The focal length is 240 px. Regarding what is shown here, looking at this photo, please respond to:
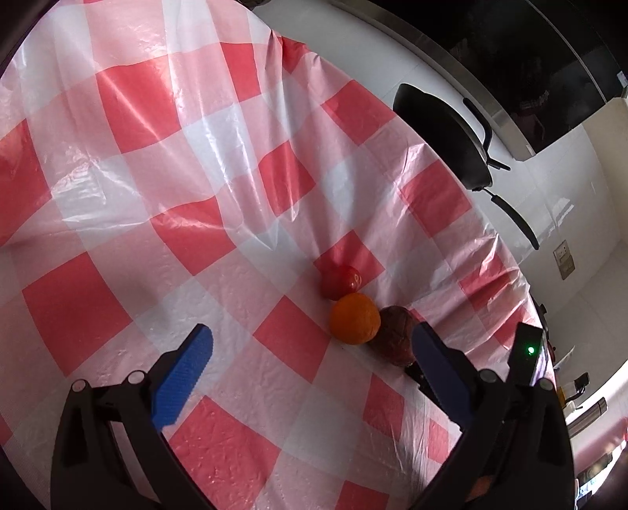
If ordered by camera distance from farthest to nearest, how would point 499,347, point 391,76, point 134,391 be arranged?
point 391,76, point 499,347, point 134,391

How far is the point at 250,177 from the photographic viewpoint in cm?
18.9

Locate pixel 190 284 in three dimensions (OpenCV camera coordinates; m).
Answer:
(-0.082, 0.018, 0.146)

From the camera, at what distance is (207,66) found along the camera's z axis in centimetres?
11.8

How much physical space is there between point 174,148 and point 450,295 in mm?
279

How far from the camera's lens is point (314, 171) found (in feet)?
0.721

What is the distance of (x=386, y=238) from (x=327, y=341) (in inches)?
4.37

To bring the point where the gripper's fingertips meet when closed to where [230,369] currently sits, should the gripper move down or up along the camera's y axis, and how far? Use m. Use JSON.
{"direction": "down", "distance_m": 0.032}

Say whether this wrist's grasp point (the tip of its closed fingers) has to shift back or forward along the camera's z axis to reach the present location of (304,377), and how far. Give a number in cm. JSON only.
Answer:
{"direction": "forward", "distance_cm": 2.9}

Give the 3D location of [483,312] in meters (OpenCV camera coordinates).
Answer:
(0.190, 0.060, 0.216)

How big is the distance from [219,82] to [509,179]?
0.900 m

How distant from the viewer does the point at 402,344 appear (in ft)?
0.674

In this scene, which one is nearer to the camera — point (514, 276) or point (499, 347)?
point (514, 276)

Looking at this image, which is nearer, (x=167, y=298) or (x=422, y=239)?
(x=167, y=298)

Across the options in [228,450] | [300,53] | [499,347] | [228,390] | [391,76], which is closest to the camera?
[228,450]

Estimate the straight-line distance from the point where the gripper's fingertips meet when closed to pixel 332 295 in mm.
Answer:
99

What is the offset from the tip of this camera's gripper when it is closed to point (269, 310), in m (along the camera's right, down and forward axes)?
(-0.033, 0.005, 0.051)

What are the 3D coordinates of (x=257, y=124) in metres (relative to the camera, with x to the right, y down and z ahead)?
(-0.049, -0.118, 0.186)

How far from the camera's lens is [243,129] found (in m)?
0.169

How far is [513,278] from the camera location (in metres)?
0.195

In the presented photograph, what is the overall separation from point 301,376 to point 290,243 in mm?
126

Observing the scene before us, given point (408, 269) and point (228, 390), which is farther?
point (408, 269)

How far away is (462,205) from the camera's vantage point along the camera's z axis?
0.631ft

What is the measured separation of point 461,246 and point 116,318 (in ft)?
0.909

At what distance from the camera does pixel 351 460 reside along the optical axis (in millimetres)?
129

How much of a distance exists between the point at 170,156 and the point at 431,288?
0.258 m

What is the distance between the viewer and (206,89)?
0.418ft
